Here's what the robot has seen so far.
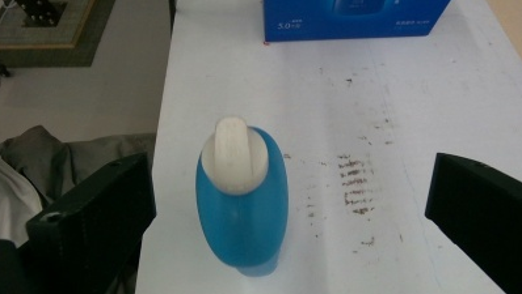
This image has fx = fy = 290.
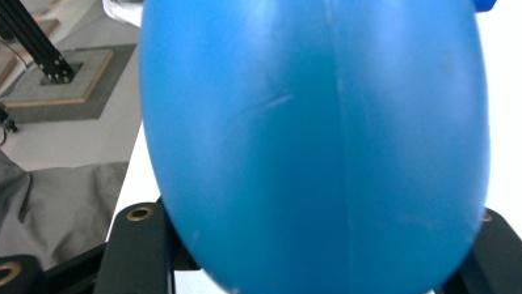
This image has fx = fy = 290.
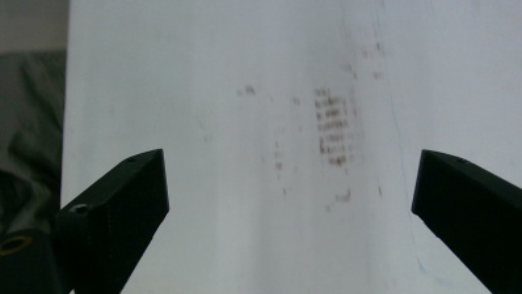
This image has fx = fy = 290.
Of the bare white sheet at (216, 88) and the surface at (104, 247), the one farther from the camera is the bare white sheet at (216, 88).
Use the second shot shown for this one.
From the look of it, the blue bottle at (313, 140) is 4.7 cm from the camera.
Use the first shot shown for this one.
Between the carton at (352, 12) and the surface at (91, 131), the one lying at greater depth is the surface at (91, 131).
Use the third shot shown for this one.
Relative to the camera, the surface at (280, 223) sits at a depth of 24.6 cm.
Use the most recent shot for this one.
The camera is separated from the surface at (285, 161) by 25.5 cm.
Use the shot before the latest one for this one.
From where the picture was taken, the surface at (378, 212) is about 5.1 cm away.
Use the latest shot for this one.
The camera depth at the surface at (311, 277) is 24.0 cm.
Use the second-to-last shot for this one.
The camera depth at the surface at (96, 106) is 133.4 cm.
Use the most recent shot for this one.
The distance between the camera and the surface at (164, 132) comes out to 25.1 cm.
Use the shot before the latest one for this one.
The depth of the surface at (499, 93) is 24.6 cm.
